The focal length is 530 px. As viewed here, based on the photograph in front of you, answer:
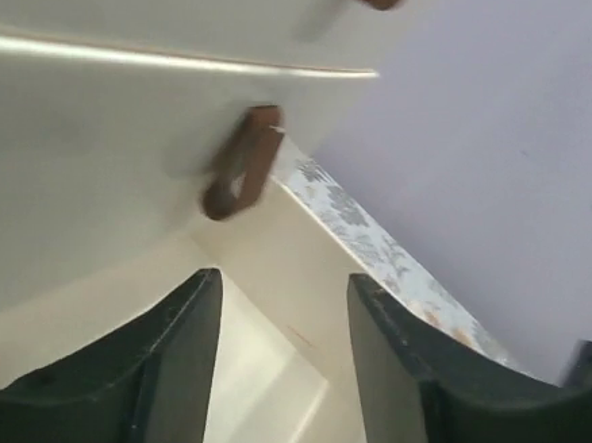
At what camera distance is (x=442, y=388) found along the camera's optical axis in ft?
0.232

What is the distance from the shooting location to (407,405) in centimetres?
7.9

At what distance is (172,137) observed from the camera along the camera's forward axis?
12.7cm

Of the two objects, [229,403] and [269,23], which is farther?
[229,403]

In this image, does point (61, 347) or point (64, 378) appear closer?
point (64, 378)

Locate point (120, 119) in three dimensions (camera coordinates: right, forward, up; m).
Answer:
(-0.034, 0.103, 0.020)

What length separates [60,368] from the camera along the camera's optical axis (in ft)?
0.263

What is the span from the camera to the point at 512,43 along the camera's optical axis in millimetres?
527

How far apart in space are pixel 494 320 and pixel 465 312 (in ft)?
0.169

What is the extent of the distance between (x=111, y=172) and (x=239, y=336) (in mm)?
192

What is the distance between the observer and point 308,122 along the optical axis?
0.711ft

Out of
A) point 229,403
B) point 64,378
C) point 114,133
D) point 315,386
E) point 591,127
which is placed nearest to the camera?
point 64,378

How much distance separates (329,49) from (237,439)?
0.176 metres

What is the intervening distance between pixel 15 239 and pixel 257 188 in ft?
0.257

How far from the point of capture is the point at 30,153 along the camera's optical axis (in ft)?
0.291

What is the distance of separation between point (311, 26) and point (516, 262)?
0.490 metres

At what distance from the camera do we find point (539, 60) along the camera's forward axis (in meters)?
0.521

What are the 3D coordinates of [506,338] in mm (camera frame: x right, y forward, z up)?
(229, 579, -127)

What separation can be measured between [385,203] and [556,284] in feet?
0.645

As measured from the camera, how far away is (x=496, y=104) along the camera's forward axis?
1.785 ft

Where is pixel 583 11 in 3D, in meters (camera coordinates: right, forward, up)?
(0.272, 0.500, 0.199)

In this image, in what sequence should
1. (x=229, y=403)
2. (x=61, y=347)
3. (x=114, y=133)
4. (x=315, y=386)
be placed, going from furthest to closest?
(x=315, y=386), (x=229, y=403), (x=61, y=347), (x=114, y=133)

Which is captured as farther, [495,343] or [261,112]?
[495,343]
